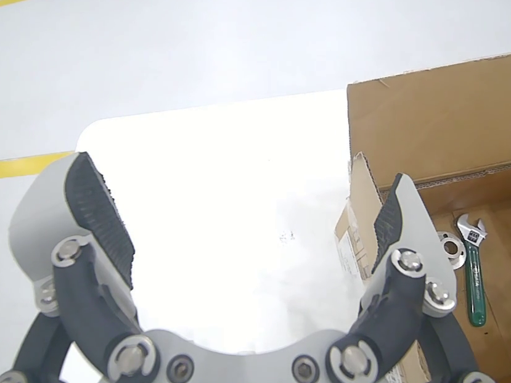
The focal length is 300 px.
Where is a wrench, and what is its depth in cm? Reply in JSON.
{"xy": [474, 235], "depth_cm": 41.4}
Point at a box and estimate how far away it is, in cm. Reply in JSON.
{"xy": [502, 140], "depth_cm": 30.4}
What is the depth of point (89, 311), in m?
0.07
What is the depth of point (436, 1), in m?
1.55
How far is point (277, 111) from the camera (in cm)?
57.5
